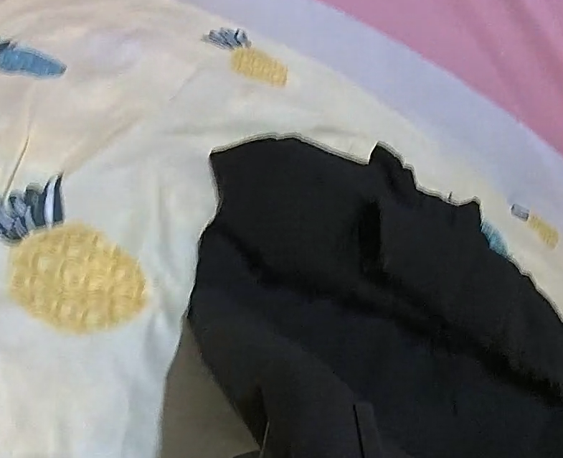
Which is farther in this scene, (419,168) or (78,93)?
(419,168)

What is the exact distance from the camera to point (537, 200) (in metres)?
0.951

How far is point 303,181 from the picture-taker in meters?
0.477

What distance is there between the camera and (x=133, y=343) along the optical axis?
0.295m

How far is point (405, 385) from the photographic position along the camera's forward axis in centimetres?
36.6

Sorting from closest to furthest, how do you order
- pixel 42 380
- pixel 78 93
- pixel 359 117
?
pixel 42 380, pixel 78 93, pixel 359 117

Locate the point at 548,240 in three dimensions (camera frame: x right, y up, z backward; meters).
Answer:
(0.626, -0.008, -0.909)

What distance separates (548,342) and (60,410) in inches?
20.81

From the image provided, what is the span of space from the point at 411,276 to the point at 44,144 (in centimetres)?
39.7

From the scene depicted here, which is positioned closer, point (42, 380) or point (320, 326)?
point (42, 380)

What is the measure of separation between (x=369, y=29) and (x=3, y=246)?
2.537ft

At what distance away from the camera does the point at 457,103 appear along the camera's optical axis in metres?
0.872

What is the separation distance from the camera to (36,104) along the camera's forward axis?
45.1cm

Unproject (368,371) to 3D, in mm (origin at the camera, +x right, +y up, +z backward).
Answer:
(75, -122, -360)

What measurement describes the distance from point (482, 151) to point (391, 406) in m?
0.753

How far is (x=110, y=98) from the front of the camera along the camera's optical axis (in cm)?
52.8

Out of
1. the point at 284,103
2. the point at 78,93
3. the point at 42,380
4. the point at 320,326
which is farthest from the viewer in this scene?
the point at 284,103

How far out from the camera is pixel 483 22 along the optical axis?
768mm

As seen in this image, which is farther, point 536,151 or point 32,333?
point 536,151

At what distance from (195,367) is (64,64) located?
1.572ft

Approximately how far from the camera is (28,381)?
0.774 ft

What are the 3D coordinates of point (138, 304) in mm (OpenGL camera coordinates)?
(-111, -55, -323)

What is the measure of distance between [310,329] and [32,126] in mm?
363
